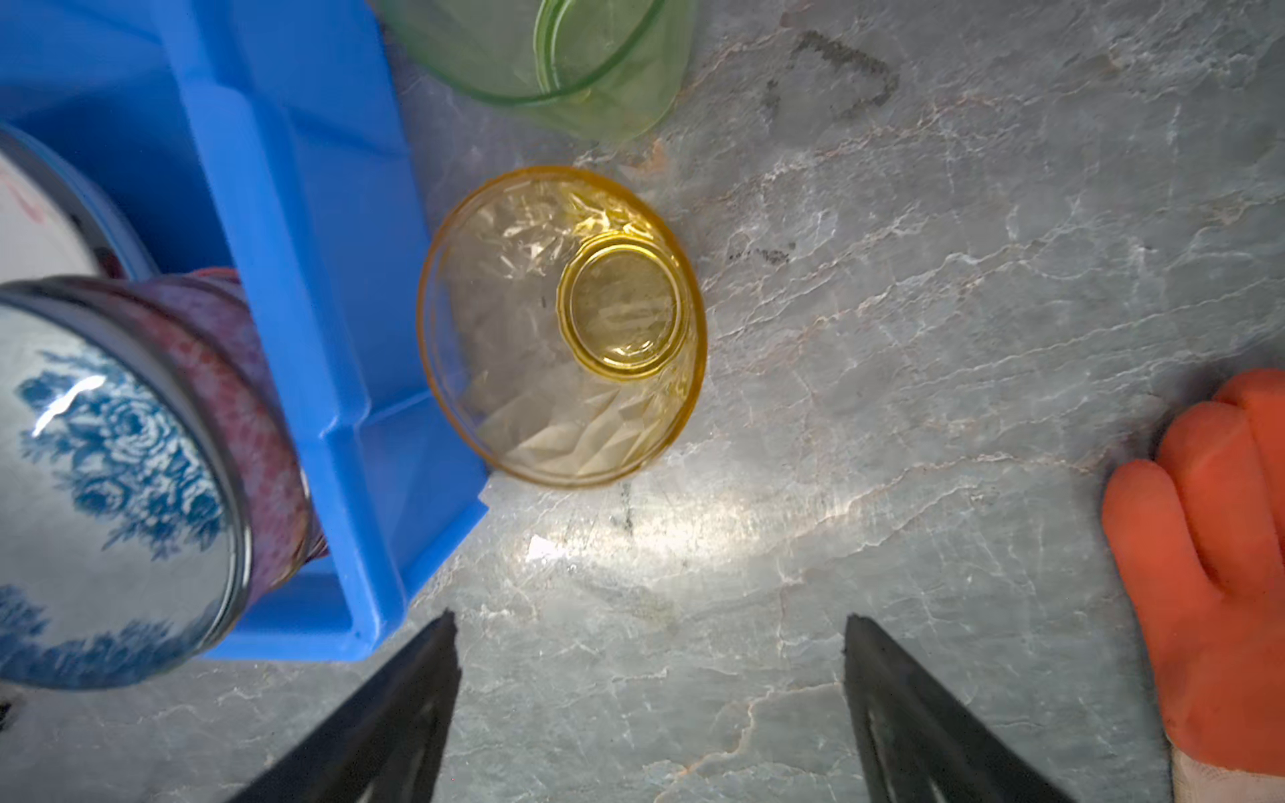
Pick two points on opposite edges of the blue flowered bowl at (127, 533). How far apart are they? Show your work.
True size ≈ 10.6 cm
Opposite edges: (125, 334), (125, 684)
Apparent size = 684 − 334 = 350 px
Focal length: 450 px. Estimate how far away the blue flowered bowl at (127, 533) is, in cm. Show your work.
Distance = focal length × true size ÷ apparent size = 450 × 10.6 ÷ 350 = 13.6 cm
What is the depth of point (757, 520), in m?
0.23
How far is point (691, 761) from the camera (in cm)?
26.9
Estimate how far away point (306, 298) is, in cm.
12.5
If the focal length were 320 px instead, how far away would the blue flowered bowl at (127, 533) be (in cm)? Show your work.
Distance = focal length × true size ÷ apparent size = 320 × 10.6 ÷ 350 = 9.7 cm
